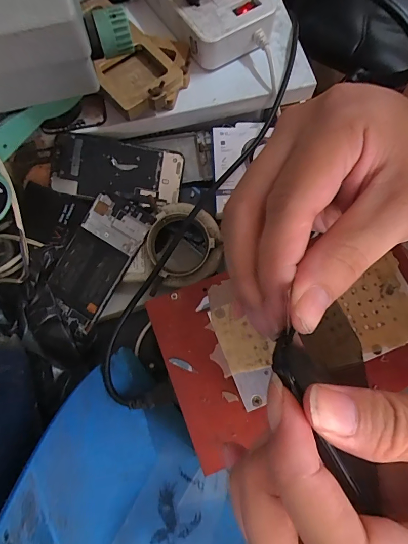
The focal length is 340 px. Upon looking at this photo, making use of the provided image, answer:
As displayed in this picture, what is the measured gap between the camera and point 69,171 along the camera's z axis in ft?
1.269

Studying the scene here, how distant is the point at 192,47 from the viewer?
39.9 cm

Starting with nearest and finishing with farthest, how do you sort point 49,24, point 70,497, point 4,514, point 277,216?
1. point 277,216
2. point 4,514
3. point 49,24
4. point 70,497

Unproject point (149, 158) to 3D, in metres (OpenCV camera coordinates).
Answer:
(-0.064, -0.133, 0.396)

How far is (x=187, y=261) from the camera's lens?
403 millimetres

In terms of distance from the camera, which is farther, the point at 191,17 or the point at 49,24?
the point at 191,17

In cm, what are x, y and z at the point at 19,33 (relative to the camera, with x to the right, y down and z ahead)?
(-11.9, -15.4, 21.8)

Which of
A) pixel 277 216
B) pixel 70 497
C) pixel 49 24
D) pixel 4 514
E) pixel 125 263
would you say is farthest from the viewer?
pixel 125 263

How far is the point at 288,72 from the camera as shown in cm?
40.0

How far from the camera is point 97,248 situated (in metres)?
0.370

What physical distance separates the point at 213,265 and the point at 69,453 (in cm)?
21.6

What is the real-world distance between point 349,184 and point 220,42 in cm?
32.3

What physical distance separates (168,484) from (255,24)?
49.6cm

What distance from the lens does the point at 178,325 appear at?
322 mm

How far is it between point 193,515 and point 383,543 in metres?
0.267

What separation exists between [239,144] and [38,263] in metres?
0.263

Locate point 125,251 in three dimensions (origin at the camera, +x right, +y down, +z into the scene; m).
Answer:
(-0.085, -0.022, 0.369)

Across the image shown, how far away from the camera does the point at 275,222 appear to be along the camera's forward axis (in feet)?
0.445

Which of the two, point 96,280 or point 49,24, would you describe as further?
point 96,280

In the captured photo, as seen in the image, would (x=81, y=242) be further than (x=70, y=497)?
Yes

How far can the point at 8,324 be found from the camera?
13.92 inches

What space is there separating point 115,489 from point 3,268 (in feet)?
0.838

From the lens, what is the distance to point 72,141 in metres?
0.379
